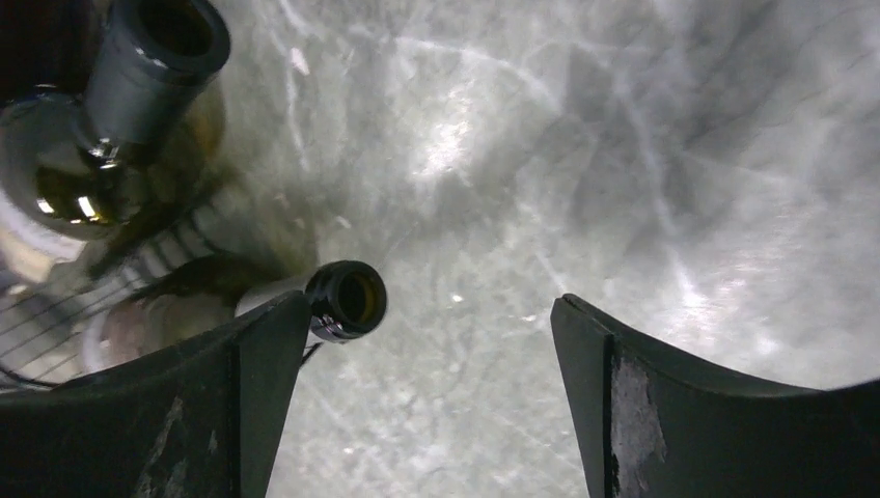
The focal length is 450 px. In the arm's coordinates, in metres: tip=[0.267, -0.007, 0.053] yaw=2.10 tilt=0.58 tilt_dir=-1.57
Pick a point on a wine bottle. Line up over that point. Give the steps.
Wine bottle: pixel (102, 163)
Where the gripper would land: (492, 236)
Offset right in the image ≈ -0.133 m
Offset up in the image ≈ 0.030 m
Image right, in the arm's axes = (cos(yaw), sin(yaw)) = (cos(2.10), sin(2.10)) = (-0.505, 0.863)
Image up, in the arm's axes = (-sin(yaw), cos(yaw)) = (-0.863, -0.505)
Move = offset right · image right + offset up · image up = -0.133 · (-0.505, 0.863) + 0.030 · (-0.863, -0.505) = (0.041, -0.130) m
Goal = tip + move = (0.267, -0.007) + (0.041, -0.130) = (0.308, -0.137) m
Distance to move = √(0.041² + (-0.130)²) = 0.136 m
Lined up to begin with (within 0.02 m)? 0.136 ≥ 0.02, so no
